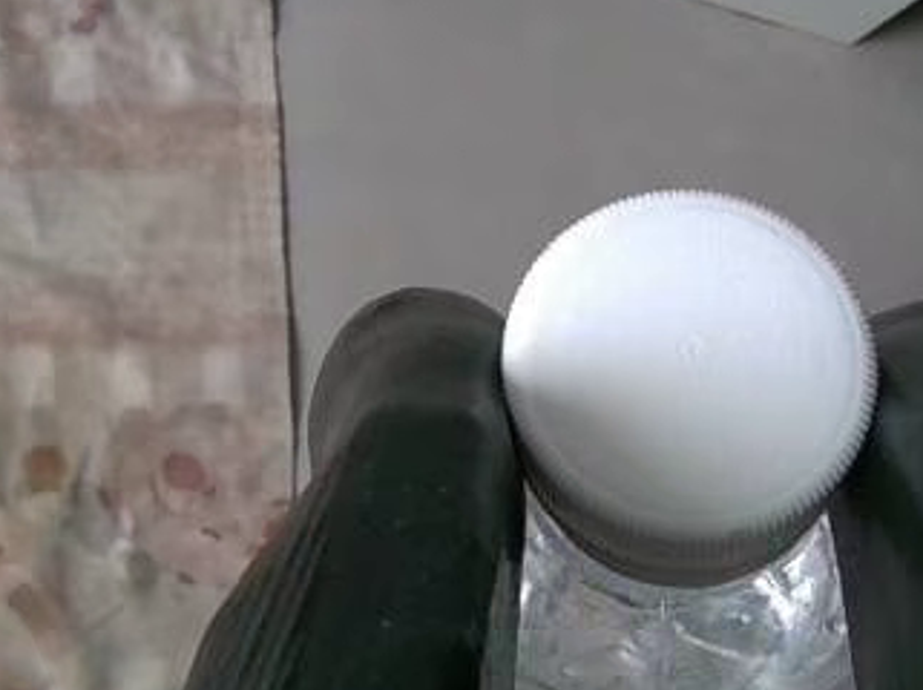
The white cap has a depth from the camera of 8 cm.
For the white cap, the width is 3 cm.
